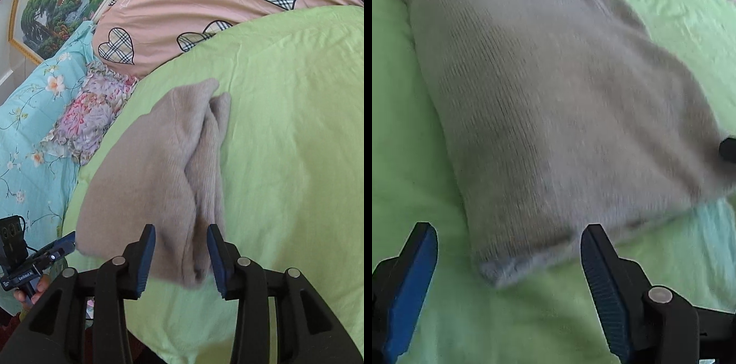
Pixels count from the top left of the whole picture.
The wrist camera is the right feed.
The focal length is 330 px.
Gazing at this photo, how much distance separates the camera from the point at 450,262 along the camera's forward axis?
0.142 metres

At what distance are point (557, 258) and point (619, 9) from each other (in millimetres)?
255

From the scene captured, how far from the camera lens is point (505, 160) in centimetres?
14.8

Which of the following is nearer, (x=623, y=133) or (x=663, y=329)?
(x=663, y=329)

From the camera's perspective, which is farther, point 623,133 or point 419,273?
point 623,133

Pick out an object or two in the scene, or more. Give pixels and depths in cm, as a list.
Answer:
- beige knit garment (559,111): 16.7 cm

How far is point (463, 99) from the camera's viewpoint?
16.5cm

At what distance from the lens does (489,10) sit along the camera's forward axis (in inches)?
7.70

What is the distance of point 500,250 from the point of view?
132mm

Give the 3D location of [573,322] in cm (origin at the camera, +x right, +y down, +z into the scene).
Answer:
(1.1, 7.1, 15.8)

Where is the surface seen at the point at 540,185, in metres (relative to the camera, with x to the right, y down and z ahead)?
(-0.006, 0.002, 0.144)

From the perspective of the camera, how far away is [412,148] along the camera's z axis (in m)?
0.166

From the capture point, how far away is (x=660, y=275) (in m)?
0.201

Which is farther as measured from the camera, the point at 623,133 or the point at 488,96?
the point at 623,133

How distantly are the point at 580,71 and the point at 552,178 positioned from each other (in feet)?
0.273

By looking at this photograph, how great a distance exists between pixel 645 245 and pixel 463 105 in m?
0.140

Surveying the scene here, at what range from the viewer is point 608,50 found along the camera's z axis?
224mm
